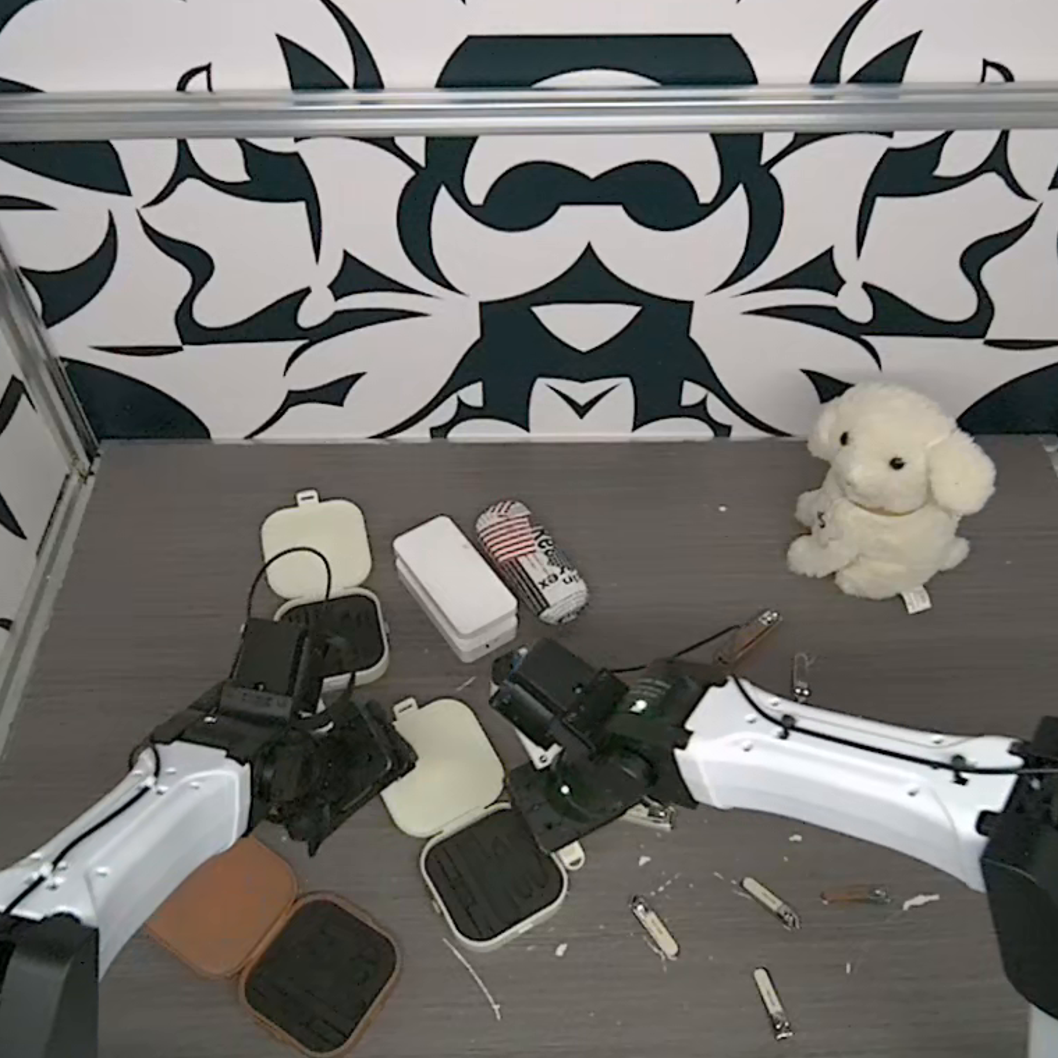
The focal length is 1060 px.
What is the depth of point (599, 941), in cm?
87.6
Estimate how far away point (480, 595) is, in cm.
103.9
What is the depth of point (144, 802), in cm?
56.3
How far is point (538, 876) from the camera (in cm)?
90.0
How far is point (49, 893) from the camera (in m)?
0.48
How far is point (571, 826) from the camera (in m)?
0.77
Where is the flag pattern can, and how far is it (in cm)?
(510, 532), 110.3 cm
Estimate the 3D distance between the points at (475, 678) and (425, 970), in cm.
28.0
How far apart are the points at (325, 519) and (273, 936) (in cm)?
43.3
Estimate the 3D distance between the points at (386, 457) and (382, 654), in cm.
31.5
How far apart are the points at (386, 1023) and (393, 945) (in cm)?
5.8
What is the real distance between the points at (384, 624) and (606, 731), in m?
0.46
